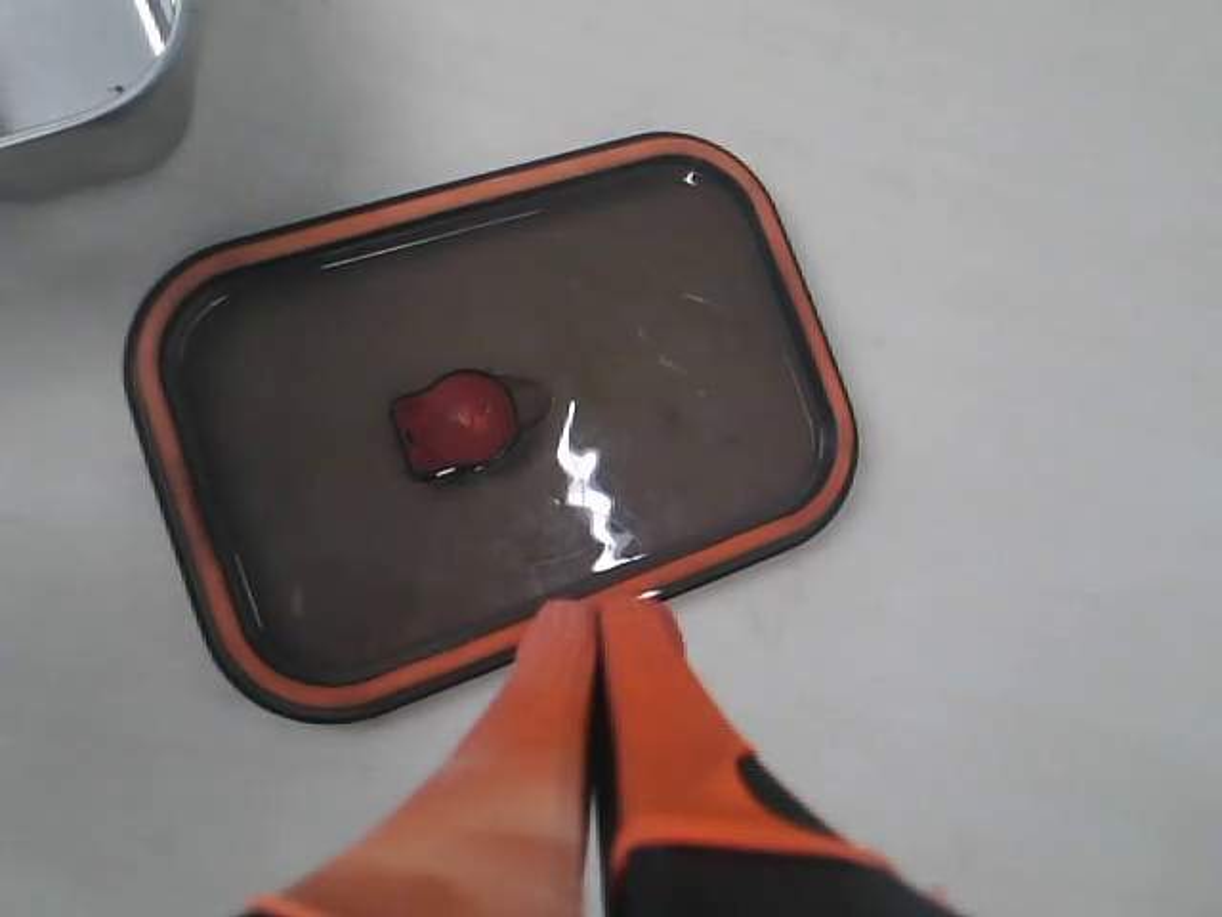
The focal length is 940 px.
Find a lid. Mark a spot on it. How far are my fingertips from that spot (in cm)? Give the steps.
Where the fingertips would meet: pixel (603, 666), depth ≈ 12.0 cm
Lid: pixel (342, 421), depth ≈ 30.4 cm
Ahead = object depth - fingertip depth = 30.4 - 12.0 = 18.4 cm
Right of the fingertips ≈ -8.5 cm
Down from the fingertips ≈ -3.1 cm
Total distance = sqrt(ahead^2 + right^2 + down^2) = sqrt(18.4^2 + (-8.5)^2 + (-3.1)^2) = 20.5 cm
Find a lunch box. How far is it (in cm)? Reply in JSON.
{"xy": [86, 86], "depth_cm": 30.4}
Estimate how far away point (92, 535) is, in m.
0.286
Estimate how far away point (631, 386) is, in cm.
32.6
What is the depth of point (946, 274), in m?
0.360
